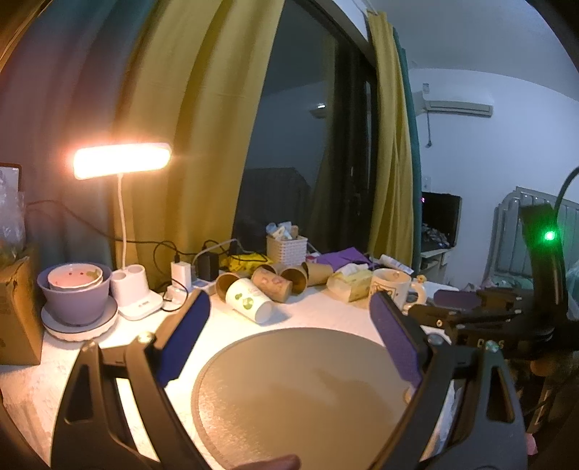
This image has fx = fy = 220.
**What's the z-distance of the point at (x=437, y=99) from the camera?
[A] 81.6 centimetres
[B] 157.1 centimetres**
[B]

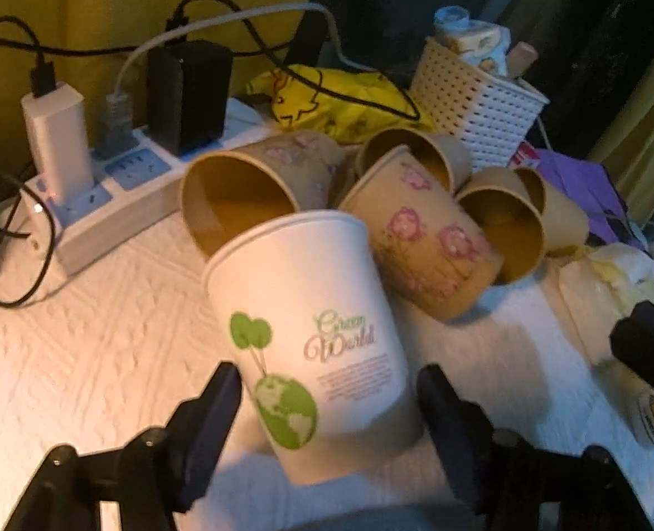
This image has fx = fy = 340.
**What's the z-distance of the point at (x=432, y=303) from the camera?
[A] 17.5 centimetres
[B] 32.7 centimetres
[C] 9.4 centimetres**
[A]

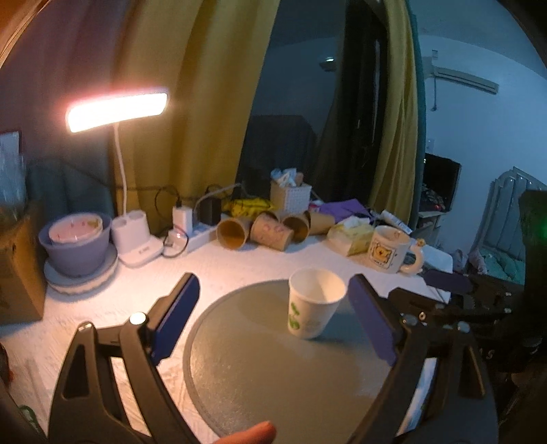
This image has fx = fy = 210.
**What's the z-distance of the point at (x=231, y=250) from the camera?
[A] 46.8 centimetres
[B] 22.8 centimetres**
[A]

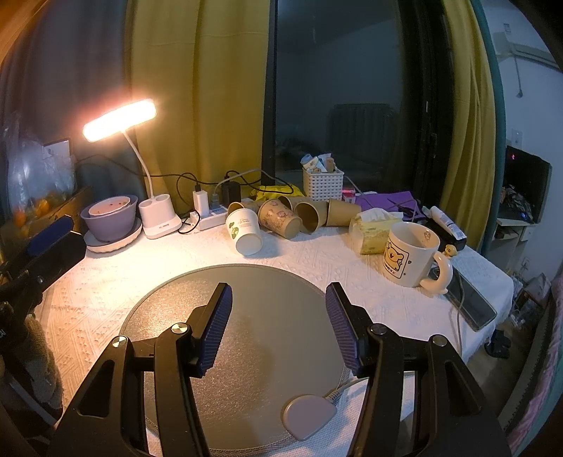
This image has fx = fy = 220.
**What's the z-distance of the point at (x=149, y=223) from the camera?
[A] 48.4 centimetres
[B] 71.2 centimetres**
[A]

